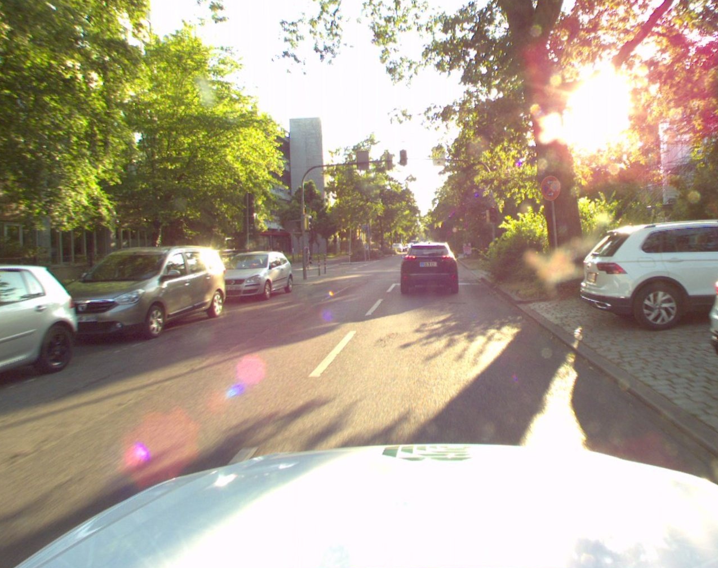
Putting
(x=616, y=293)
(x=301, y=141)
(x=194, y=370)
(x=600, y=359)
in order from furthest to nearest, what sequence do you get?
(x=301, y=141) > (x=616, y=293) > (x=194, y=370) > (x=600, y=359)

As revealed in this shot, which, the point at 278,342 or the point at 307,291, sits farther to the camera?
the point at 307,291

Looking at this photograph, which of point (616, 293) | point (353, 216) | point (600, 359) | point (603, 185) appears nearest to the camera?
point (600, 359)

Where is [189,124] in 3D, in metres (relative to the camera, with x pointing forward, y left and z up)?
(22.04, 6.56, 6.23)

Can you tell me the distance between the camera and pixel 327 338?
30.2 feet

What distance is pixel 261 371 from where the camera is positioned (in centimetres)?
704

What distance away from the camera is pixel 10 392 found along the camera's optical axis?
22.8 ft

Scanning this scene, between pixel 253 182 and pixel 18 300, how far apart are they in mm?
17459

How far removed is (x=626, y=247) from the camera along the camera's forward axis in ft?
27.0

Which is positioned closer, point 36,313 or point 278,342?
point 36,313

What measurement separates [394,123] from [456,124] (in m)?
1.74

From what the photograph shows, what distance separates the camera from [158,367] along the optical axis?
7867 millimetres

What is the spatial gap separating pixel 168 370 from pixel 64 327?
184cm

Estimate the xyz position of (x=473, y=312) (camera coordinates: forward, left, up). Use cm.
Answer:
(1202, -258, -61)

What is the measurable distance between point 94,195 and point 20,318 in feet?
25.9

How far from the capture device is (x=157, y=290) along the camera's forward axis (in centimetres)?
1065

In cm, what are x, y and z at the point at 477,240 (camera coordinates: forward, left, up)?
(4242, -952, 338)

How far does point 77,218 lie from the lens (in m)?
13.5

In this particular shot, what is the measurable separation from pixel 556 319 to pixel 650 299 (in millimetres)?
2326

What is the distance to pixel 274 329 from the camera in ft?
35.2

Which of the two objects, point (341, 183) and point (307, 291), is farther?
point (341, 183)

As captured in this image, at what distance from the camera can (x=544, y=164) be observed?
1314 cm

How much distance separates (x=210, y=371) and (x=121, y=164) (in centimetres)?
847
